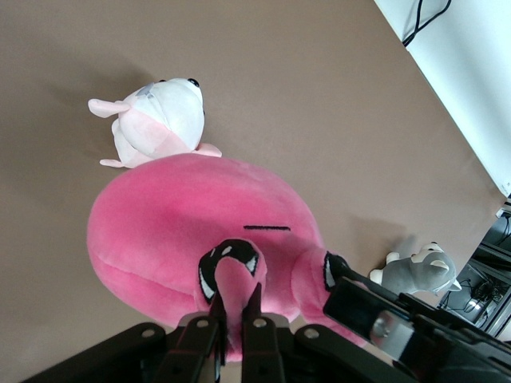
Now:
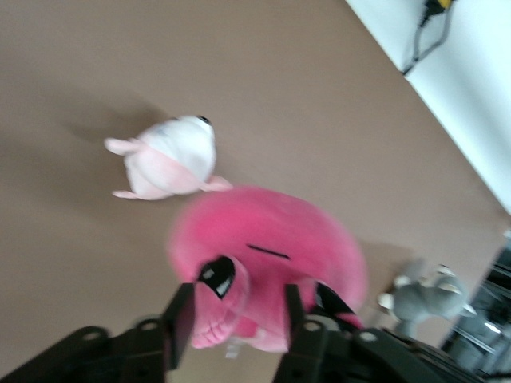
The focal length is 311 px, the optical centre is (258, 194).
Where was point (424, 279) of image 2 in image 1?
[414, 255]
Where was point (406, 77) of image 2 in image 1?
[406, 47]
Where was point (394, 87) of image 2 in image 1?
[394, 57]
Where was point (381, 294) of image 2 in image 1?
[372, 270]
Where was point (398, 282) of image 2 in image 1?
[388, 258]
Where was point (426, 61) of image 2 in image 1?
[428, 29]
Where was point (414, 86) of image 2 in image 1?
[415, 57]
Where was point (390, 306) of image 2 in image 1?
[379, 281]
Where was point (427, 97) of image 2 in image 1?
[427, 70]
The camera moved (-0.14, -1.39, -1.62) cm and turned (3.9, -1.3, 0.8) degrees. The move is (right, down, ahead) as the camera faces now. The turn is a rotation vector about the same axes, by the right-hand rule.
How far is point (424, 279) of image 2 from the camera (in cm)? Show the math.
Match in image 1: (414, 255)
Lens distortion: small
With the camera's turn undone = (414, 255) rotated by (-3.9, 1.3, -0.8) degrees = (427, 276)
Shift in x = 427 − 424 = 3 px, too small to triangulate
Depth by eye ≈ 82.8 cm
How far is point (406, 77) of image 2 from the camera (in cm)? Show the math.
Match in image 1: (406, 47)
Lens distortion: small
With the camera's turn undone = (406, 47) rotated by (-3.9, 1.3, -0.8) degrees = (408, 69)
Shift in y = 69 − 77 = -8 px, too small to triangulate
Depth by eye ≈ 71.4 cm
